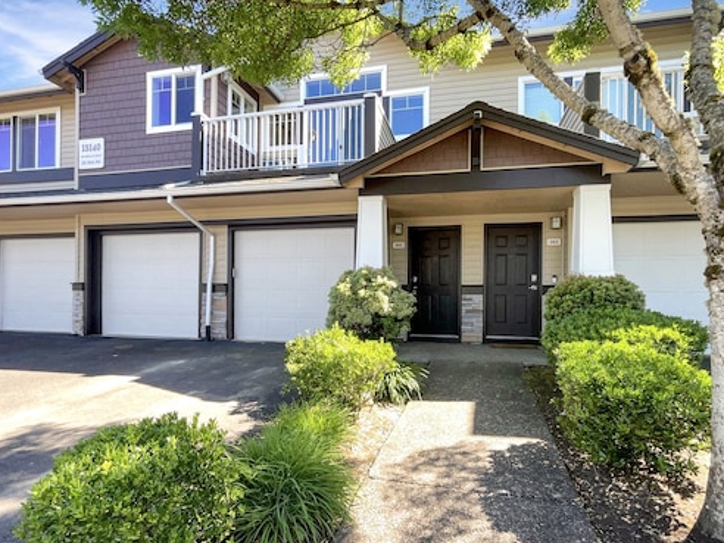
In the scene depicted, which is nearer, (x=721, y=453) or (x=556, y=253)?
(x=721, y=453)

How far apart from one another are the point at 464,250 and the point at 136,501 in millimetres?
7273

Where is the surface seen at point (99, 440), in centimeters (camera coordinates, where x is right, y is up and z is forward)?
(-125, -81, 213)

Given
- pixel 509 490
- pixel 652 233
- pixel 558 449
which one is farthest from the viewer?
pixel 652 233

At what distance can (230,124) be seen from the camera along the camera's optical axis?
8.52 meters

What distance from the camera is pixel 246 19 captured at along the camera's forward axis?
4294mm

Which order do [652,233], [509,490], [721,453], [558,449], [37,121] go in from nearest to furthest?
[721,453] → [509,490] → [558,449] → [652,233] → [37,121]

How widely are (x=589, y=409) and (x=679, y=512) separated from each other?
0.70 metres

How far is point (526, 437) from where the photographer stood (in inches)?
140

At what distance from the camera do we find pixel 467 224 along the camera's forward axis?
8.30 meters

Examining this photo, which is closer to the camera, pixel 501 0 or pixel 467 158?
pixel 501 0

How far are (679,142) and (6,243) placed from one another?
43.2 ft

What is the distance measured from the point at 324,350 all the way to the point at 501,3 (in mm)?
3979

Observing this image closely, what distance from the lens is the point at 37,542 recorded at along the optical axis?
1.66 metres

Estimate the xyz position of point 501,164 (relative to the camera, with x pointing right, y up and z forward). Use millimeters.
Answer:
(1936, 1485, 5999)

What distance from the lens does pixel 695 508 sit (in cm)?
250

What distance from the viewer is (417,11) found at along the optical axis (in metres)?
4.84

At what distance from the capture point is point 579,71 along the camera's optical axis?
8190 millimetres

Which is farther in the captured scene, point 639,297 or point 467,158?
point 467,158

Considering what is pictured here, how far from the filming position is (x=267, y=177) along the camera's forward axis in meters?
7.99

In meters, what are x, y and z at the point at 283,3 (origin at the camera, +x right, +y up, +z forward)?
(-0.72, 2.48, 4.09)

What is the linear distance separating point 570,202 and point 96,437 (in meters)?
7.04

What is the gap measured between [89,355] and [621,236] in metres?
9.23
